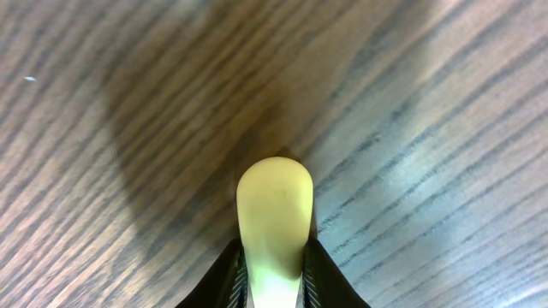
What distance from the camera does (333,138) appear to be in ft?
0.26

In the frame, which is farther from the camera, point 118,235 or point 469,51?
point 118,235

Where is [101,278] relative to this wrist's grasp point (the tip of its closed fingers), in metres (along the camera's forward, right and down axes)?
(0.007, -0.063, 0.012)

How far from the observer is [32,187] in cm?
8.6

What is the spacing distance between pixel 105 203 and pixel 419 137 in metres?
0.10

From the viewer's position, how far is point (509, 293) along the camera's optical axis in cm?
10.6

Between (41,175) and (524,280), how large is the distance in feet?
0.56

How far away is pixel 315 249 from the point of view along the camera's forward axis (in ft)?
0.27

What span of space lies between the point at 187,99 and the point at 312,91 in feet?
0.11

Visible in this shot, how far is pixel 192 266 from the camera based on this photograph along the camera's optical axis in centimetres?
9.9

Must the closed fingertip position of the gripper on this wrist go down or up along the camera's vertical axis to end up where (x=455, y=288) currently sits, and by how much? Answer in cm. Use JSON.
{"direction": "down", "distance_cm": 1.7}

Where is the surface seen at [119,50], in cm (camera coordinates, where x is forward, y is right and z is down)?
(6.9, -3.8, -2.6)

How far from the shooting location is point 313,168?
3.28 inches

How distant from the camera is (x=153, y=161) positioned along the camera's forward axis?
0.269 feet

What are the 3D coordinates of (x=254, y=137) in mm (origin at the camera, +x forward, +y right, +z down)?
(79, -5, -4)

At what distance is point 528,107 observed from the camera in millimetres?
76

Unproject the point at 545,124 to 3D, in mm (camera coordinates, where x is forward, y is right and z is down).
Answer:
(78, 77, -8)

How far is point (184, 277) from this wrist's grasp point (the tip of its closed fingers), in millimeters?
35

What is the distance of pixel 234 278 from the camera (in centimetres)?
7.0

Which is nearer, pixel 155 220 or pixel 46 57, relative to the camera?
pixel 46 57

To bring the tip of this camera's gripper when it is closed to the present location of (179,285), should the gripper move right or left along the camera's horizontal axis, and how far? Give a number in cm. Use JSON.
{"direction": "left", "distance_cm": 3.4}

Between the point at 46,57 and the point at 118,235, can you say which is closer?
the point at 46,57

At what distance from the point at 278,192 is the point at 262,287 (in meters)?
0.04

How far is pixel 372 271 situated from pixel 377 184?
0.04 meters

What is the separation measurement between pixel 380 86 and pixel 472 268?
0.261ft
